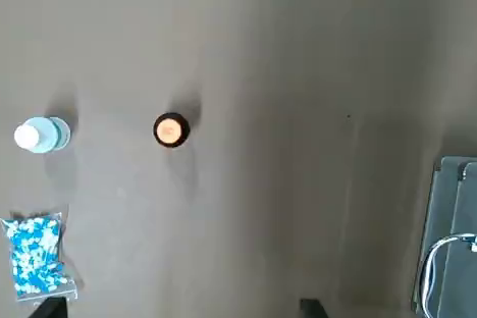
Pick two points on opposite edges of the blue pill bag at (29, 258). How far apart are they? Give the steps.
Real size ~ 7.8 cm
Edges: (10, 262), (63, 252)
Size in the image = sqrt((63 - 10)**2 + (262 - 252)**2) = 54 px
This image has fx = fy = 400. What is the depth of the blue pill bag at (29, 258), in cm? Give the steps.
Depth = focal length * real size / size in the image = 400 * 7.8 / 54 = 57.8 cm
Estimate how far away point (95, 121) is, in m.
0.561
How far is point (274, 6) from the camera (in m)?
0.544
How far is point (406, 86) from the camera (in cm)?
56.4
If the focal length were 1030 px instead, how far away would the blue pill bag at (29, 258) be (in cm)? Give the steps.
Depth = focal length * real size / size in the image = 1030 * 7.8 / 54 = 148.8 cm
